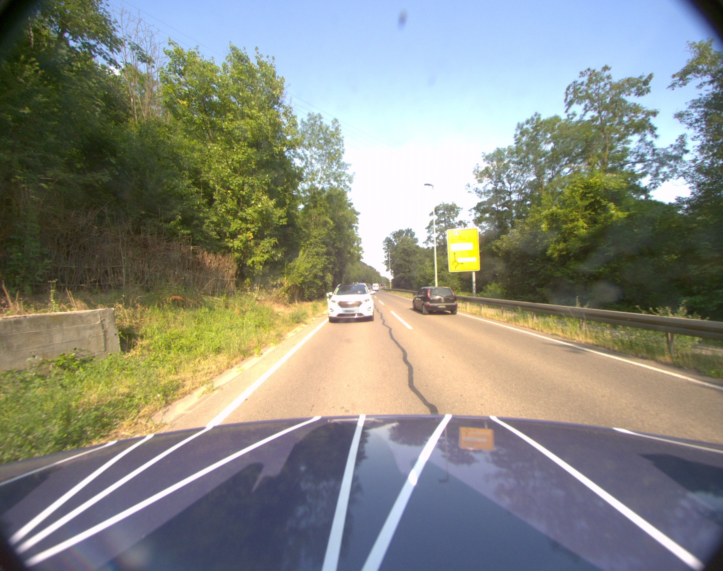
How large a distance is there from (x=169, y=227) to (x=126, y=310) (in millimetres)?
3488

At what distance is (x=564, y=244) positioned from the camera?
11.2m

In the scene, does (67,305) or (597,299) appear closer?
(67,305)

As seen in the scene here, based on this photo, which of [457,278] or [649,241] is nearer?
[649,241]

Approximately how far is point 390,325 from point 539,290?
410 inches

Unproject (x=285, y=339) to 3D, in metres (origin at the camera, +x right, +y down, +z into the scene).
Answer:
(-2.54, 1.68, 8.34)

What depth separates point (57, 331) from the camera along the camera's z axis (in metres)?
3.90

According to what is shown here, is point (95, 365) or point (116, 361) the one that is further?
point (116, 361)

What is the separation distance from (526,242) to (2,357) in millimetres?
19345

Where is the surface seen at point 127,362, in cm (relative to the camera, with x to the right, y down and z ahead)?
(-444, 141, 480)

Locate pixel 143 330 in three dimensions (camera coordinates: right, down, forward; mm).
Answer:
(-5182, 1003, 5991)

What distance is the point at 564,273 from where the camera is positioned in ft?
38.6

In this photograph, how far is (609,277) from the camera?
10.3 metres

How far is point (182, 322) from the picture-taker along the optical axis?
22.4 feet

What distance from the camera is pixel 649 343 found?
5553 mm

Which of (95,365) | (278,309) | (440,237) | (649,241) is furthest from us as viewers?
(440,237)

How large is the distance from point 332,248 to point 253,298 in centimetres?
1620

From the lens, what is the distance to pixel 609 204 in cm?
1011

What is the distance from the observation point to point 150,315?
6418 mm

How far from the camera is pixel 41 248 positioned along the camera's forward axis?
5.05 metres

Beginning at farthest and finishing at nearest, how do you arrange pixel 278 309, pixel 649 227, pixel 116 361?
pixel 278 309 → pixel 649 227 → pixel 116 361

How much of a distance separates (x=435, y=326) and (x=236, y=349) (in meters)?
7.02

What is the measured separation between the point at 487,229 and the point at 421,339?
28302mm
